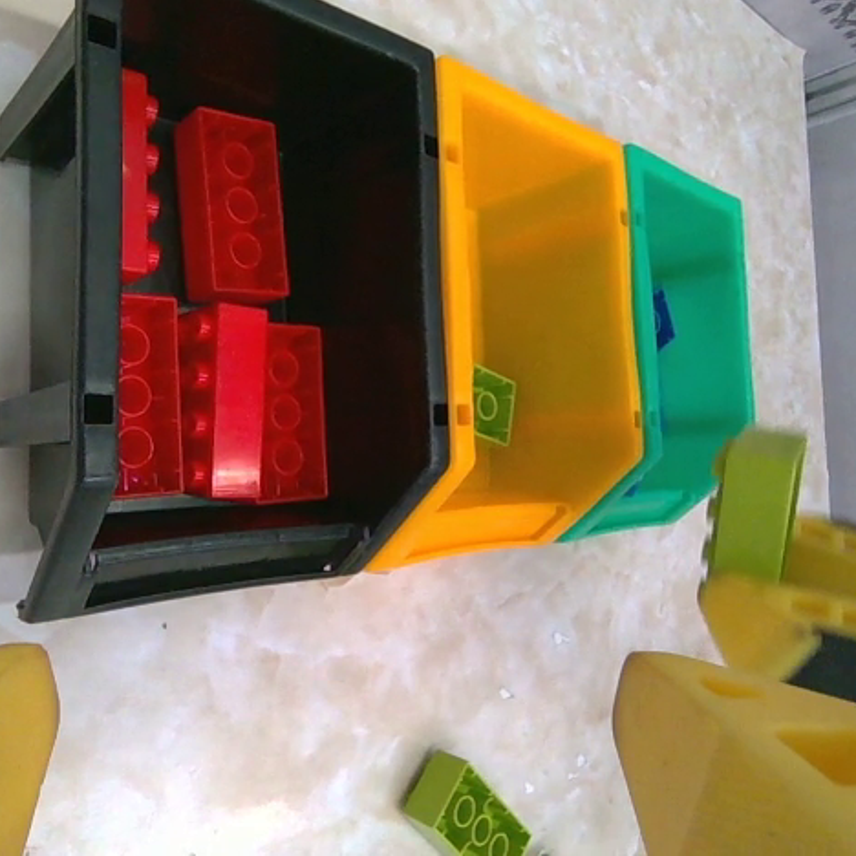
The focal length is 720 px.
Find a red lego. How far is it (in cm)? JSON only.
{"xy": [225, 152], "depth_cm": 25.3}
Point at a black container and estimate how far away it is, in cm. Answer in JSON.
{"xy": [251, 46], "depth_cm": 21.9}
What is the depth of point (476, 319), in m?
0.365
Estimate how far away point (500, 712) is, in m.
0.361
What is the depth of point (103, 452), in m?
0.163
